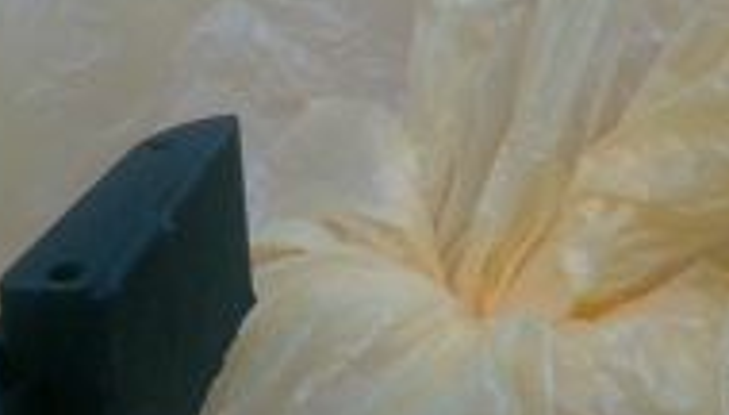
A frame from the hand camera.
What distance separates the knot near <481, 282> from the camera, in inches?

6.6 inches

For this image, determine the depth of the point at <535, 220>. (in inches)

6.5 inches

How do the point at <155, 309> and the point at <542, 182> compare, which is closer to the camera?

The point at <155, 309>

